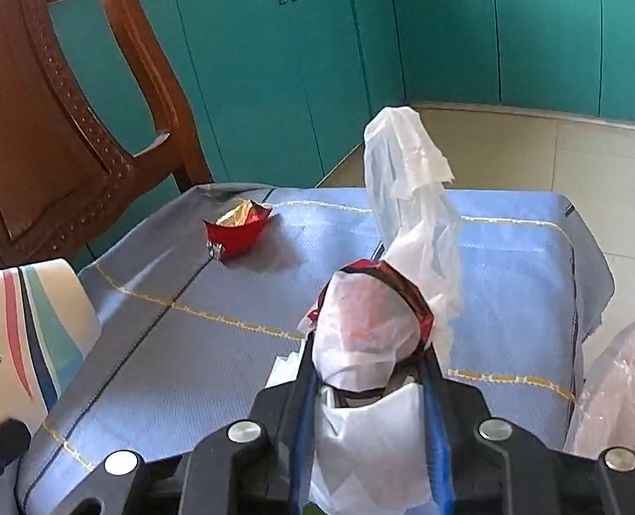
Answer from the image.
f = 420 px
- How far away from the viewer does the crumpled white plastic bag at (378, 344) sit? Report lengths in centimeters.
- I'd estimate 9.8 cm.
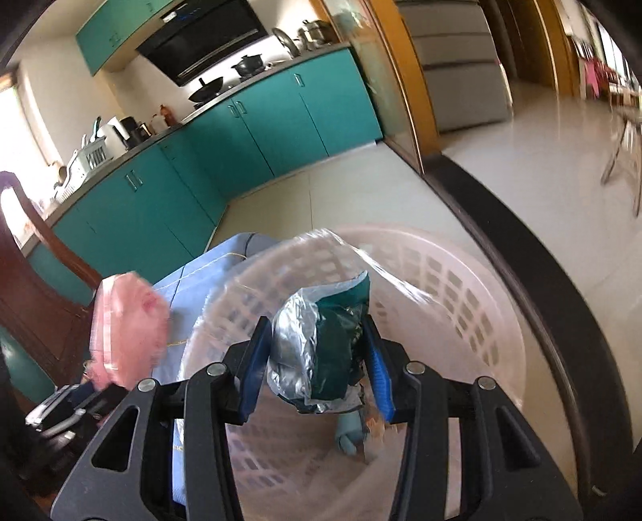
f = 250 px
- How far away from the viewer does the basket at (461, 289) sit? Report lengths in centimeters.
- I'd estimate 18.0 cm.
